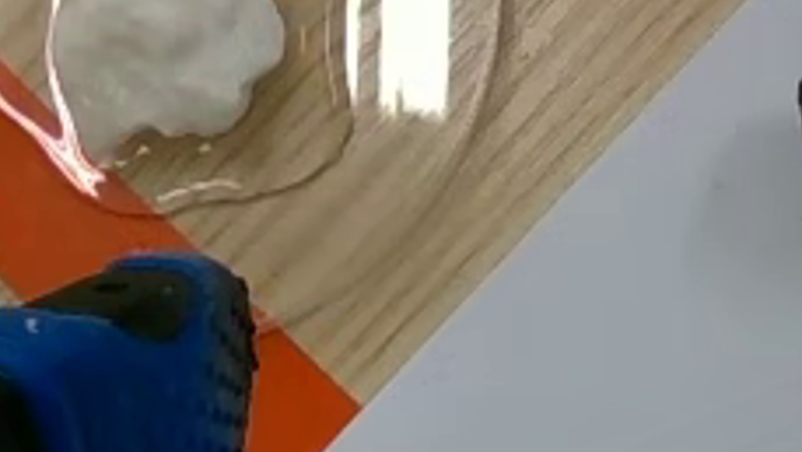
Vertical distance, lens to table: 0.17 m
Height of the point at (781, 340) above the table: 0.00 m
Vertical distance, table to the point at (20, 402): 0.08 m
